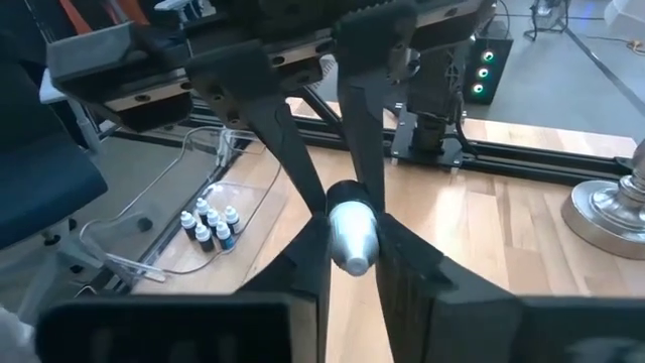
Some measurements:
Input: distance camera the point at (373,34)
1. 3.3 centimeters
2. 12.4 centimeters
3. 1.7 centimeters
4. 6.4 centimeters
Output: 2.
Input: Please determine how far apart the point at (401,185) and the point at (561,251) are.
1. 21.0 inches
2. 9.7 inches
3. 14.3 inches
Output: 2.
